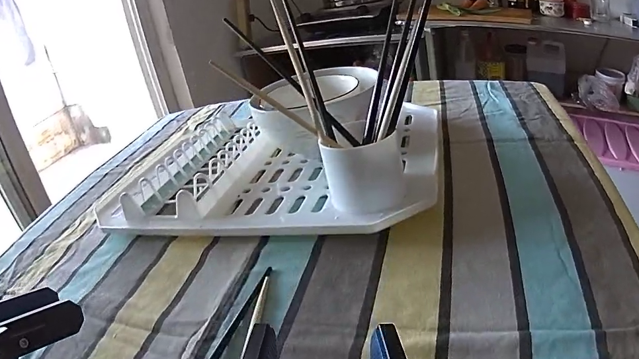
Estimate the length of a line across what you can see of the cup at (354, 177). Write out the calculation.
Real span: about 6.3 cm
Edge pixels: (327, 183), (402, 167)
Apparent span = sqrt((402 - 327)^2 + (183 - 167)^2) = 77 px
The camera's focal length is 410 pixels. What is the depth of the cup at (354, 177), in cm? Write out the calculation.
Distance from the camera = focal length * real span / apparent span = 410 * 6.3 / 77 = 33.5 cm
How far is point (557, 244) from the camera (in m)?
0.28
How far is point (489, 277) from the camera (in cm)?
26.8
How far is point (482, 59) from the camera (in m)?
1.38
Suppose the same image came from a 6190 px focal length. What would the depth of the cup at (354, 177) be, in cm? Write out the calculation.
Distance from the camera = focal length * real span / apparent span = 6190 * 6.3 / 77 = 506.5 cm
